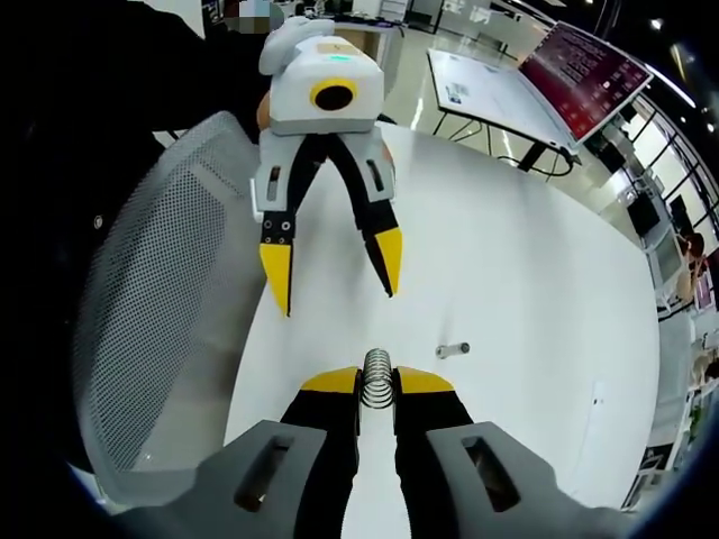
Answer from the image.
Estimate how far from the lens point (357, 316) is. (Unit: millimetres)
265 mm
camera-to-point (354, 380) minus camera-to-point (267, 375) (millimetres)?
-127 mm
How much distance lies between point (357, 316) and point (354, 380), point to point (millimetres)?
168 mm
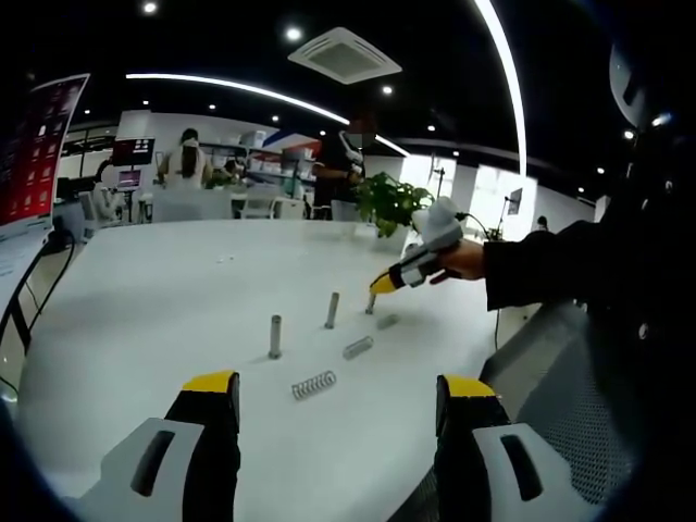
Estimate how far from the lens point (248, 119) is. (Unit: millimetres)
3954 mm
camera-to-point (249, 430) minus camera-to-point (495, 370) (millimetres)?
-135 mm
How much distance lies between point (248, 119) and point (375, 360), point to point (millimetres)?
5450 mm
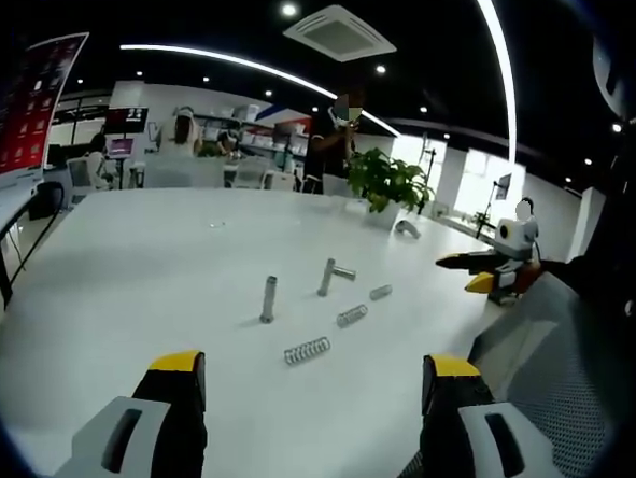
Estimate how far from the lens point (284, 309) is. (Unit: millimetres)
288 mm
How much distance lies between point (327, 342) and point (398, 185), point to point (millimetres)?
742 mm
